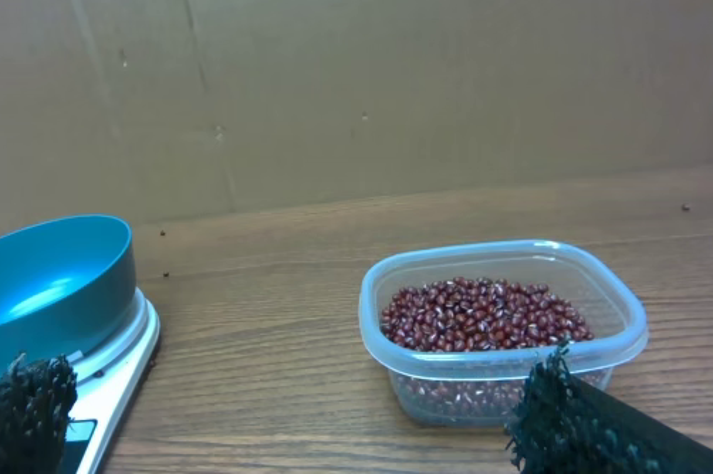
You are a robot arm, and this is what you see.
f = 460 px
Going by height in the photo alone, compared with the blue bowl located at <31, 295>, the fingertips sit lower.
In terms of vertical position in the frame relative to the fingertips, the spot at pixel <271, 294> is further up.
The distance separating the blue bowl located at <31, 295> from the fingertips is 416 millimetres.
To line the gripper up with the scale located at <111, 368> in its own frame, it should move 148 millimetres to the left and 183 millimetres down.
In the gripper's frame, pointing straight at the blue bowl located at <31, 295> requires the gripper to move down.
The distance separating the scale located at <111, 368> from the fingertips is 310 millimetres.
